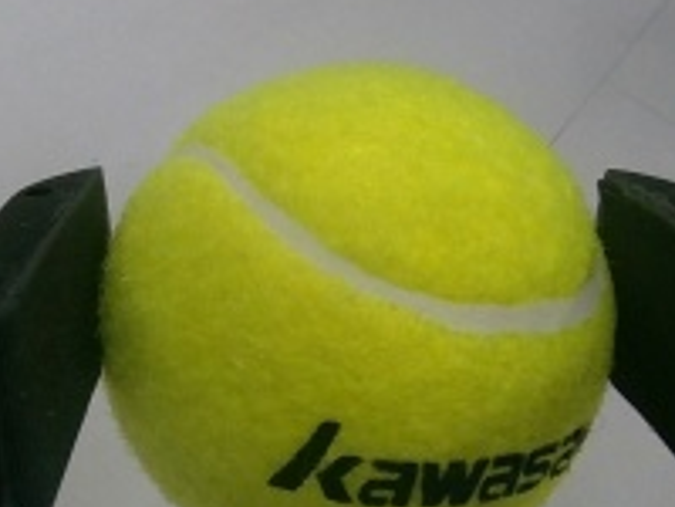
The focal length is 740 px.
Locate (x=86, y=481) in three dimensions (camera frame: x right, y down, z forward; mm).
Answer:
(-63, 57, 179)

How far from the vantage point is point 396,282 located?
0.217 feet

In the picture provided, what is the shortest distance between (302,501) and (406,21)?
0.260 metres

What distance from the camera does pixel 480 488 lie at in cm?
7.0

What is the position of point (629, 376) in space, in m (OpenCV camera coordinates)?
(0.039, 0.016, 0.099)

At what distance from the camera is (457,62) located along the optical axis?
291 millimetres

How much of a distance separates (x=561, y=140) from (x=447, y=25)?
6.8 cm

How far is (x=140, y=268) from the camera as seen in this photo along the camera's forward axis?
0.257 ft

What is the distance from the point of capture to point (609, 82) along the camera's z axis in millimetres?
301

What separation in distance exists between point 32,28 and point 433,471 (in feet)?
0.817

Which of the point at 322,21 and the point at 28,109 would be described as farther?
the point at 322,21

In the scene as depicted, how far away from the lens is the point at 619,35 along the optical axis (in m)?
0.319

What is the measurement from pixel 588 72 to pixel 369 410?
0.271m

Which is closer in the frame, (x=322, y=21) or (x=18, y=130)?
(x=18, y=130)

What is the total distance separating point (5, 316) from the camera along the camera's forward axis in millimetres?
70

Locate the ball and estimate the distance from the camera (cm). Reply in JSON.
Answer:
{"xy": [356, 319], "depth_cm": 6.5}

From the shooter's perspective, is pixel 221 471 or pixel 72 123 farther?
pixel 72 123

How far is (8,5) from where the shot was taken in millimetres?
266
